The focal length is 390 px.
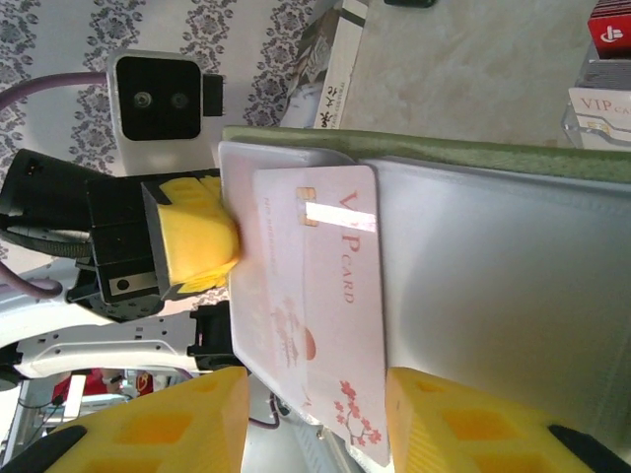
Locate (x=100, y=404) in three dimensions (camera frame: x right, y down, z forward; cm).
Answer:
(-69.9, 53.2, 124.5)

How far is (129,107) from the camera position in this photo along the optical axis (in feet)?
0.63

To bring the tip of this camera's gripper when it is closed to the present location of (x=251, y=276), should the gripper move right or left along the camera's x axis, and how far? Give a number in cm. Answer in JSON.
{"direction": "left", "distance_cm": 2.5}

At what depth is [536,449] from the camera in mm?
58

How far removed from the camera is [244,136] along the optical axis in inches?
5.65

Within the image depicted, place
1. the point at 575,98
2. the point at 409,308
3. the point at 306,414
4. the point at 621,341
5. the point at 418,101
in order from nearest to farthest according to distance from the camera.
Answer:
the point at 621,341 → the point at 409,308 → the point at 306,414 → the point at 575,98 → the point at 418,101

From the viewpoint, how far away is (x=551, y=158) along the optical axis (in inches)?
2.76

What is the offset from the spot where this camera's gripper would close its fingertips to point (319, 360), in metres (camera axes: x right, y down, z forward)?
(0.001, 0.003, 0.032)

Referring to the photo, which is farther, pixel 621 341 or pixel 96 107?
pixel 96 107

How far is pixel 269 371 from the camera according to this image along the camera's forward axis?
15.4 centimetres

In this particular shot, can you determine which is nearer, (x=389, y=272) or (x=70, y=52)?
(x=389, y=272)

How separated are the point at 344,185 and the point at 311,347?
5.6cm

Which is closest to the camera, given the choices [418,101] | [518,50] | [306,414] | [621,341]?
[621,341]

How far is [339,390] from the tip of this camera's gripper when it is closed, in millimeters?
30

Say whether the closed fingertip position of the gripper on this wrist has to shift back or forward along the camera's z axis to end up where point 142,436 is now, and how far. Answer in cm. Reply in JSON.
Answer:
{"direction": "back", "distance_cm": 2.4}

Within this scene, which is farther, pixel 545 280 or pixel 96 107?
pixel 96 107

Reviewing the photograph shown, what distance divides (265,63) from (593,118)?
24.30 inches

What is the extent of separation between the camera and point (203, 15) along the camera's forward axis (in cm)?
64.8

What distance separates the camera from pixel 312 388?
0.13 metres

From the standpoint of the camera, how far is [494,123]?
31.5cm

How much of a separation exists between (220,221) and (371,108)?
0.41 metres

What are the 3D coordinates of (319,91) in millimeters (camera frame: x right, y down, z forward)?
(6, -222, 574)

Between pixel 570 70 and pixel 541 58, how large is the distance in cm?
3.0

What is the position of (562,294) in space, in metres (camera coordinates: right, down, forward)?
(0.046, 0.010, 0.071)

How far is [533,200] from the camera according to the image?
0.07 m

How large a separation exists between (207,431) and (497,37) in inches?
14.94

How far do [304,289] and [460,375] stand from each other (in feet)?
0.18
